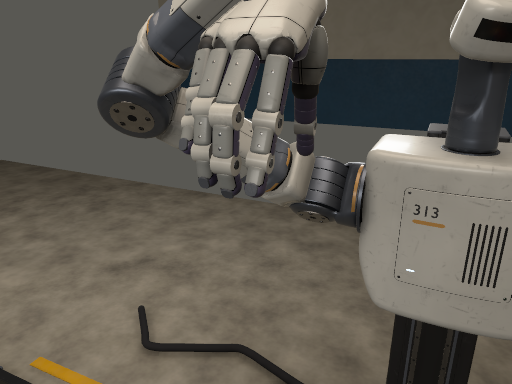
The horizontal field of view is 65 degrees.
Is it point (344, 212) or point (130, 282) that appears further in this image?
point (130, 282)

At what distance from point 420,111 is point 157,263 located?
6.67 m

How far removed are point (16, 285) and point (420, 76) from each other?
747.6cm

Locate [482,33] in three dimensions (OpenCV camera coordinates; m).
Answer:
(0.267, -0.187, 0.470)

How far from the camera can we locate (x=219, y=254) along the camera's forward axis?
9.937ft

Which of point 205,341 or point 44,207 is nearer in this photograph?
point 205,341

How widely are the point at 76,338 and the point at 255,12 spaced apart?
2.29 metres

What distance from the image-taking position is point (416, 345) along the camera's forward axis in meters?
0.86

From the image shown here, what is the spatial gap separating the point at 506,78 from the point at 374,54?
806.0 centimetres

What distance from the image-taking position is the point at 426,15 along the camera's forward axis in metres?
7.34

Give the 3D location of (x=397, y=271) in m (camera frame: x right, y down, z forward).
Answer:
(0.223, 0.125, 0.627)

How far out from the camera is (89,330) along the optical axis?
2.19m

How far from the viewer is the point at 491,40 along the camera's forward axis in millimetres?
473

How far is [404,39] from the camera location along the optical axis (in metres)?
7.61

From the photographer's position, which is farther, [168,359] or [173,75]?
[168,359]

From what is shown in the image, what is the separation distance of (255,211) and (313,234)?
0.72 meters

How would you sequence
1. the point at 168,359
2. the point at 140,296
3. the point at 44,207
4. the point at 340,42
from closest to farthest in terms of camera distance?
the point at 168,359 → the point at 140,296 → the point at 44,207 → the point at 340,42

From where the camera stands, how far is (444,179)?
55.5 centimetres

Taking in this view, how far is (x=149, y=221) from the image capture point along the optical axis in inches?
142.98

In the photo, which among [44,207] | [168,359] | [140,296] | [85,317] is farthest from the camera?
[44,207]

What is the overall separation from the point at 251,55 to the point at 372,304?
2413 millimetres

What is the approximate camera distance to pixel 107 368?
1.93 m

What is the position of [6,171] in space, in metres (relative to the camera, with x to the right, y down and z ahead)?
(-3.259, -0.268, 5.203)
